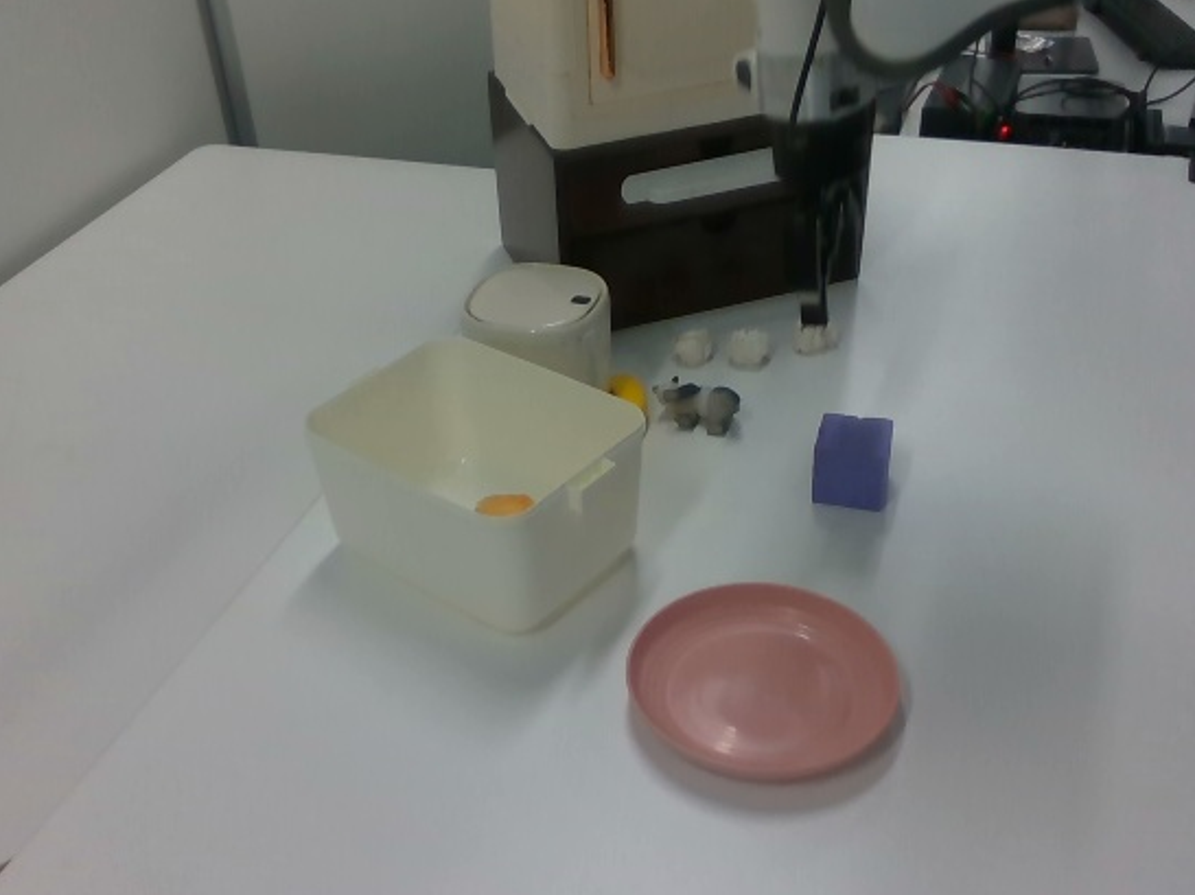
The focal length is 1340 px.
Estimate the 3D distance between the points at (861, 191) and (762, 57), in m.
0.176
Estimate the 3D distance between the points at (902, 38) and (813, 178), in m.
0.185
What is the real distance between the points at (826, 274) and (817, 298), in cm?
2.1
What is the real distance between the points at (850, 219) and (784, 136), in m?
0.118
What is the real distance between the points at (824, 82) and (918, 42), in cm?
13.2
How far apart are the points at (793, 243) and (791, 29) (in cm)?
15.8
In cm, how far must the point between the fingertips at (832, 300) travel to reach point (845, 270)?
4.4
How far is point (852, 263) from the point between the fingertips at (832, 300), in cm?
4.6
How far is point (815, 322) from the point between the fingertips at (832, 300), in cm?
5.7
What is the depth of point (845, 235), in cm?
113.0
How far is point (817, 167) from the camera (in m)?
1.019
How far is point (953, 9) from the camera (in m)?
0.833
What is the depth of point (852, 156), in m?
1.016
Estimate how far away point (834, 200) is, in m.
1.054
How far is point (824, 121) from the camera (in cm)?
100.4
